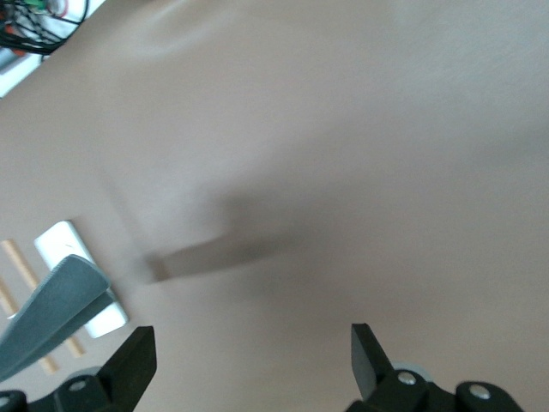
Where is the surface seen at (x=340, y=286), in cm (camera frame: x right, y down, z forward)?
(9.7, 11.9, 50.1)

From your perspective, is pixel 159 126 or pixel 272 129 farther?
pixel 159 126

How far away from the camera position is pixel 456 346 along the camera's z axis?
47.1 centimetres

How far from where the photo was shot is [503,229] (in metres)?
0.419

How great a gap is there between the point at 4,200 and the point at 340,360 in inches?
28.93

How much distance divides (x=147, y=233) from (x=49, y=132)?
26.5 centimetres

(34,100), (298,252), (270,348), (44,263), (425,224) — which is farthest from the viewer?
(44,263)

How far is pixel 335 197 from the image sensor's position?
0.473 m

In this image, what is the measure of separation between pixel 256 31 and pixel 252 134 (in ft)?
0.457

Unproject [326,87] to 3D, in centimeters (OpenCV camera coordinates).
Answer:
(6.7, -16.0, 44.4)

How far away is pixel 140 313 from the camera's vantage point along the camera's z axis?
642 mm

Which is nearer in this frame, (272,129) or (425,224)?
(425,224)

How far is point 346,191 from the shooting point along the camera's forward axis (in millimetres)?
467

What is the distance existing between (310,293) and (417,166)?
24.5 cm

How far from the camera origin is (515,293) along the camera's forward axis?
0.432 m

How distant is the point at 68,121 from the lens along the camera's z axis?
23.19 inches

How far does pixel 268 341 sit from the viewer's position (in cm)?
56.2
